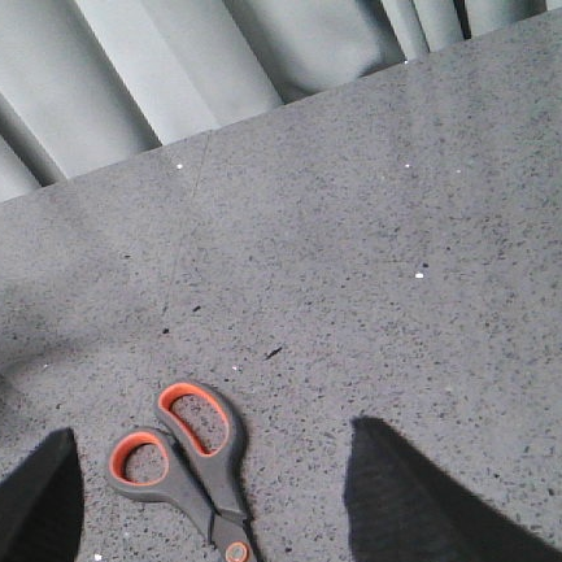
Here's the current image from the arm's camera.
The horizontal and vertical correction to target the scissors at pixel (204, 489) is 0.4 cm left and 13.5 cm down.
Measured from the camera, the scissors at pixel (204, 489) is 32.5 cm away.
